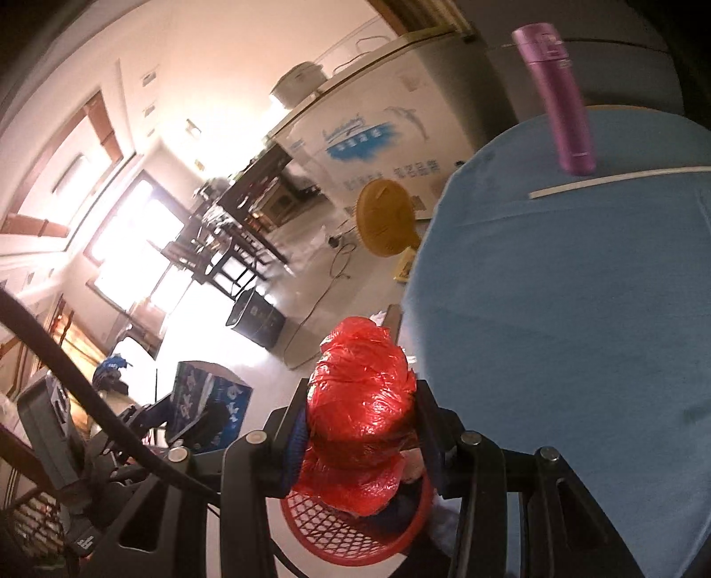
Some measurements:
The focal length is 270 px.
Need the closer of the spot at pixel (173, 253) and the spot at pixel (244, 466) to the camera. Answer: The spot at pixel (244, 466)
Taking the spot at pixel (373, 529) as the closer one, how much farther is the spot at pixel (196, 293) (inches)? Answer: 142.3 inches
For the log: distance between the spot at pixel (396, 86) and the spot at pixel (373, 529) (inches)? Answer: 47.1 inches
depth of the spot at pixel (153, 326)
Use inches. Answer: 143.6 inches
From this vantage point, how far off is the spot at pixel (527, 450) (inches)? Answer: 6.4 inches
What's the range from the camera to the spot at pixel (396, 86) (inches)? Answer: 28.3 inches
